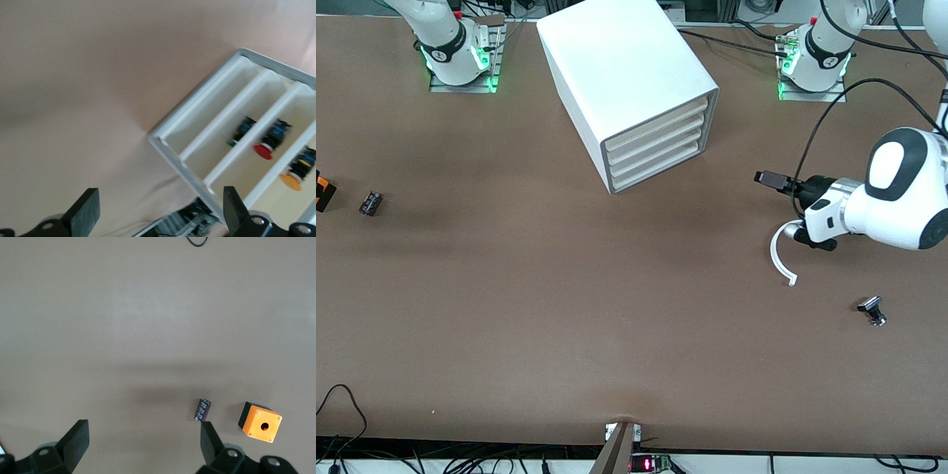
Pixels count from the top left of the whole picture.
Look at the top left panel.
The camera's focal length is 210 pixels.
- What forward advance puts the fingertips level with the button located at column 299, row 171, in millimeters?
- 199 millimeters.
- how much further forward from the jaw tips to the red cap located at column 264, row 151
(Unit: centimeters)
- 22.4 centimeters.
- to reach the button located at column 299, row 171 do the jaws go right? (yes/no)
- Yes.
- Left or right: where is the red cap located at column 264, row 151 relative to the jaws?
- Right.
